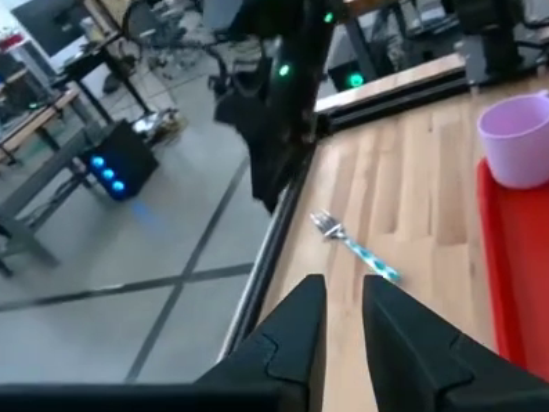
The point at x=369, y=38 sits 2.0 m from the camera.
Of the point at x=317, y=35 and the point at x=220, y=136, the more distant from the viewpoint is the point at x=220, y=136.
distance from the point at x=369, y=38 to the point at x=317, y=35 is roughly 1.8 m
